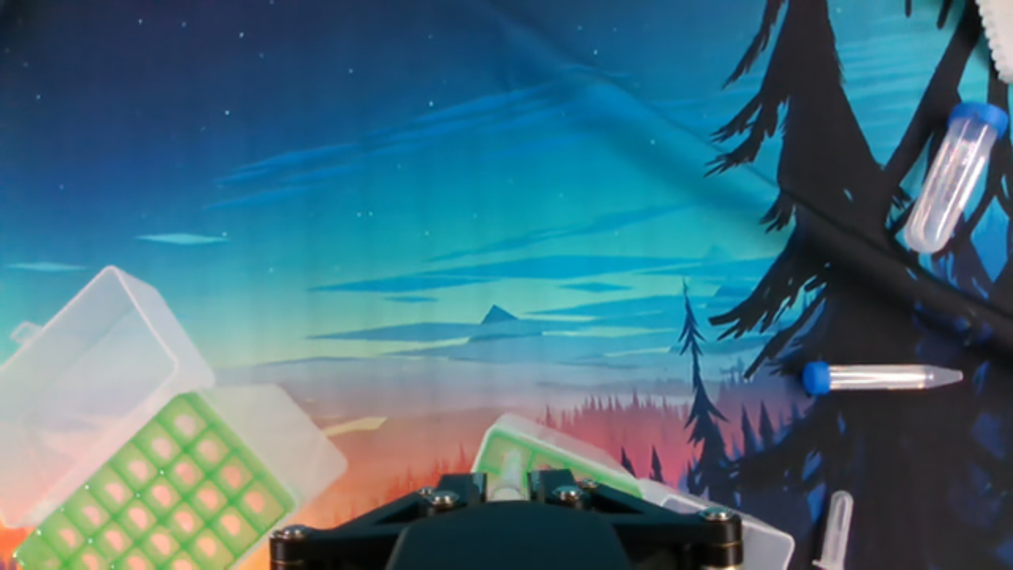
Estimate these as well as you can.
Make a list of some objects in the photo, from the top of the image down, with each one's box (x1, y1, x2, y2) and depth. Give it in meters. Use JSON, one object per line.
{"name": "clear microcentrifuge tube", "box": [904, 103, 1010, 253], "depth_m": 0.485}
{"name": "translucent plastic box lid", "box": [0, 268, 214, 527], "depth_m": 0.506}
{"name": "clear microcentrifuge tube", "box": [802, 361, 962, 396], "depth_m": 0.481}
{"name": "green tube rack box", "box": [16, 385, 347, 570], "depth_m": 0.368}
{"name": "clear microcentrifuge tube", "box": [814, 491, 853, 570], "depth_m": 0.482}

